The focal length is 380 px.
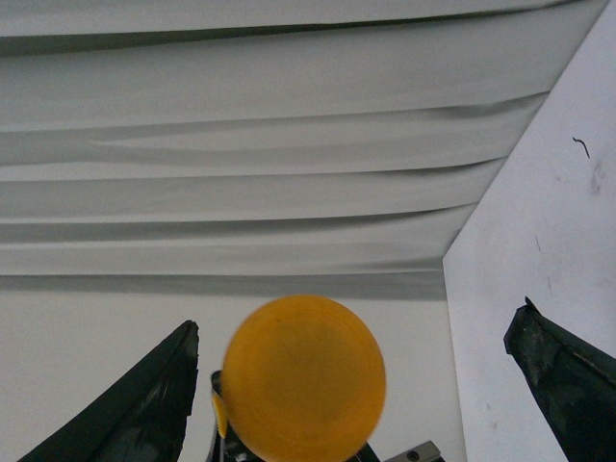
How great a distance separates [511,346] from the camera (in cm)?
10.4

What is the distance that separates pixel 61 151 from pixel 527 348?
500mm

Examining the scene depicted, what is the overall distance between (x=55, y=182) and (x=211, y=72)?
1.011 ft

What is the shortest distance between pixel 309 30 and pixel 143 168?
0.893ft

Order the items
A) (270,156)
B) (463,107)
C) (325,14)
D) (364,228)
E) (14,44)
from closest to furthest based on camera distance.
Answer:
(325,14)
(14,44)
(463,107)
(270,156)
(364,228)

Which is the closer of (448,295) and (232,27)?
(232,27)

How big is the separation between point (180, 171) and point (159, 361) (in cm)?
43.6

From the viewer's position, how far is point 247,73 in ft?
1.118

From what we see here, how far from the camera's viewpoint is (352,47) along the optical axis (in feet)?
1.075

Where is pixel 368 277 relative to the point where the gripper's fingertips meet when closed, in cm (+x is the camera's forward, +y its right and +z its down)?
(75.1, 12.3, 7.1)

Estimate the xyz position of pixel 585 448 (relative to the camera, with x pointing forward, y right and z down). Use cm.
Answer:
(7.7, 5.6, 4.3)

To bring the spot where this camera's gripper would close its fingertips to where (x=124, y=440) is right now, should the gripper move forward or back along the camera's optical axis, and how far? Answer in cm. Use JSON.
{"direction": "back", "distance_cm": 3.4}

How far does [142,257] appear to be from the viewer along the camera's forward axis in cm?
73.1

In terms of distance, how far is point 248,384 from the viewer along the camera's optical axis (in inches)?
3.44

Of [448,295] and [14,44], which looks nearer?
[14,44]

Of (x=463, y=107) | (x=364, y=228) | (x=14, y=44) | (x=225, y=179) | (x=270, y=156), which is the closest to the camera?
(x=14, y=44)

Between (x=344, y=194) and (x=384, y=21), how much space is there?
27.0 centimetres

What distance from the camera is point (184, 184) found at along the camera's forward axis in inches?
20.28

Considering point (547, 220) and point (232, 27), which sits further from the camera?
point (547, 220)

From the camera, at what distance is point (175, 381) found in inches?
3.30

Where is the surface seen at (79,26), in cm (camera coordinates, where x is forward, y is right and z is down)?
(28.4, -17.2, -15.7)

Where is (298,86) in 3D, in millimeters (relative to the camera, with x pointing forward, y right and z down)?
(353, -9, -138)

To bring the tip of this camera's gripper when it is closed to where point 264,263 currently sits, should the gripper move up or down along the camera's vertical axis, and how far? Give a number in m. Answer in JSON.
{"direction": "down", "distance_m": 0.033}

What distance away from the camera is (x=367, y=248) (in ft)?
2.449

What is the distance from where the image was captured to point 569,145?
381 millimetres

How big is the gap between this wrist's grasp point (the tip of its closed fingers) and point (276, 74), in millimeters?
297

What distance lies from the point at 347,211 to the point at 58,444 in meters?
0.553
